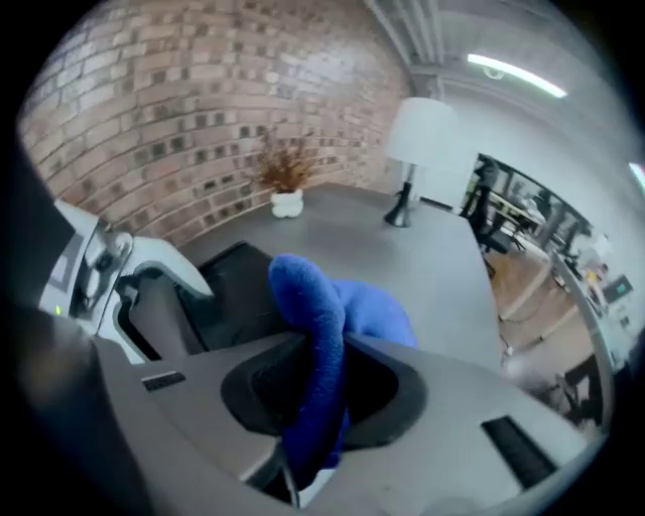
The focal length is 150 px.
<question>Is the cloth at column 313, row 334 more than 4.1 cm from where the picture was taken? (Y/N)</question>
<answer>Y.</answer>
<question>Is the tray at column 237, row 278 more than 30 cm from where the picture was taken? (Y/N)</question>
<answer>N.</answer>
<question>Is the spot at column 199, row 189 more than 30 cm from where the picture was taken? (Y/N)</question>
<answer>Y.</answer>
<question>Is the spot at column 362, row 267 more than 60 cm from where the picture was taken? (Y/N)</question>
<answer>N.</answer>
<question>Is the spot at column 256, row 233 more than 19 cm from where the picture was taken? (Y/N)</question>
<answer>Y.</answer>
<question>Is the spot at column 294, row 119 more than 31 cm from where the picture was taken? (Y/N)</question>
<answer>Y.</answer>
